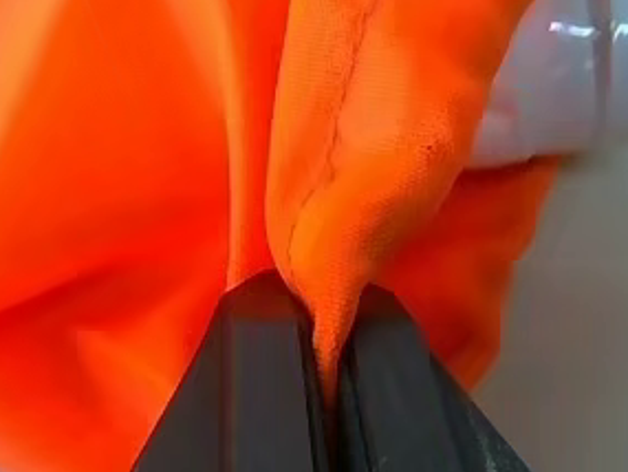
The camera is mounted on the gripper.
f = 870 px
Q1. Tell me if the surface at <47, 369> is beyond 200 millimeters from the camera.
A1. no

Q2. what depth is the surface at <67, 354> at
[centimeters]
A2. 11.5

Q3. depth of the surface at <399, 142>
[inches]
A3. 3.4

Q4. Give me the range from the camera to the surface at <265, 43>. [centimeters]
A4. 10.6

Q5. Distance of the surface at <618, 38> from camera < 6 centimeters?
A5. no

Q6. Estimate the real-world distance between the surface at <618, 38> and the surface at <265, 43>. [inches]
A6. 1.9

